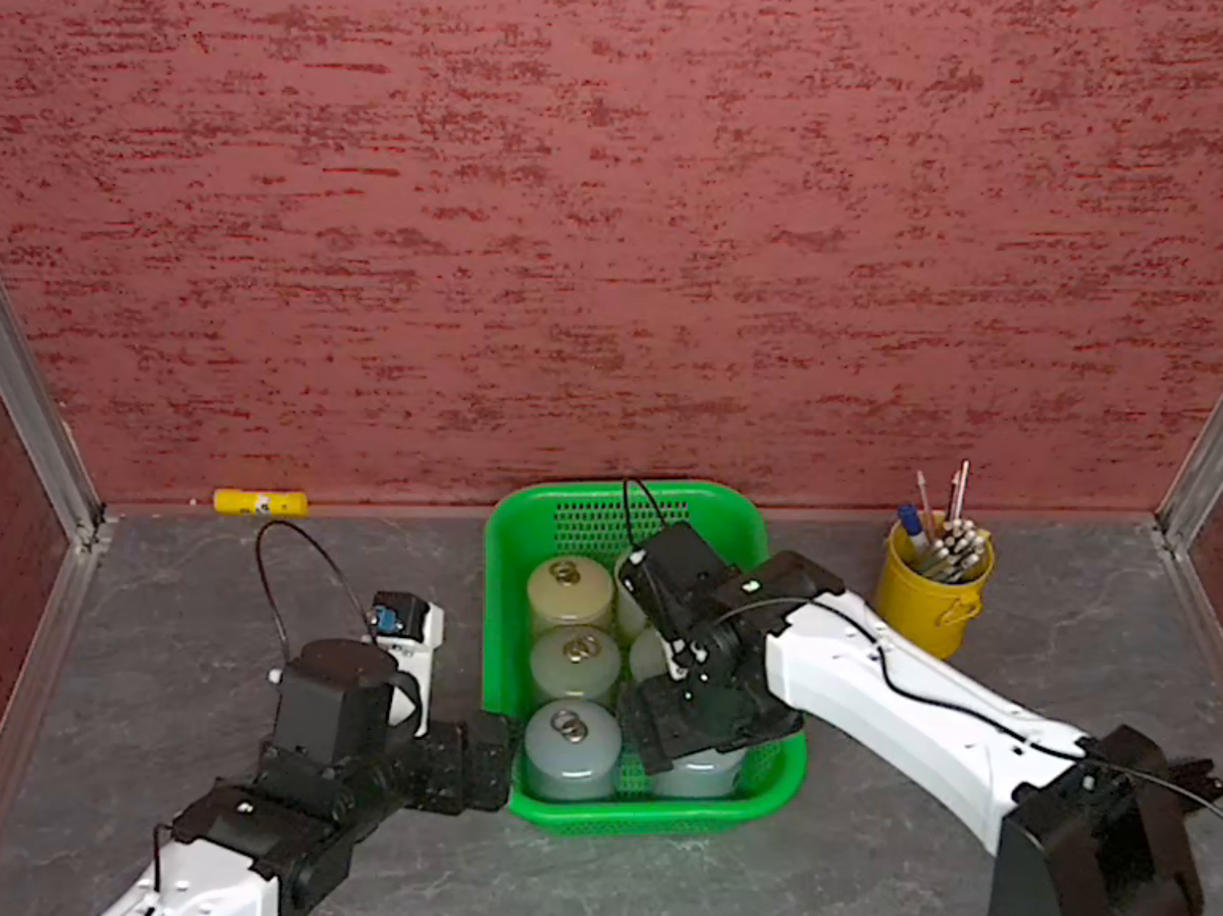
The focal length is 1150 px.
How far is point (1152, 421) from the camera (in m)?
1.18
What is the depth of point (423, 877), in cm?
96.5
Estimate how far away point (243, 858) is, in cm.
59.2
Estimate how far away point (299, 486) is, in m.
1.25
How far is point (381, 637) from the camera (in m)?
0.75
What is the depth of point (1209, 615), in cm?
122.3
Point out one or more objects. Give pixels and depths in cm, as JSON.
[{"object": "green canister", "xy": [572, 662], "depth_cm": 99.7}, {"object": "yellow pen cup", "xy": [939, 611], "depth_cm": 105.1}, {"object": "pens in cup", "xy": [950, 548], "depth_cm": 97.6}]
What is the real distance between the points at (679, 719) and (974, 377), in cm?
52.6
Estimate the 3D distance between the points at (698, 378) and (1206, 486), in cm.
56.8
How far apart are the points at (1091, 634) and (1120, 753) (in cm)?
63.5
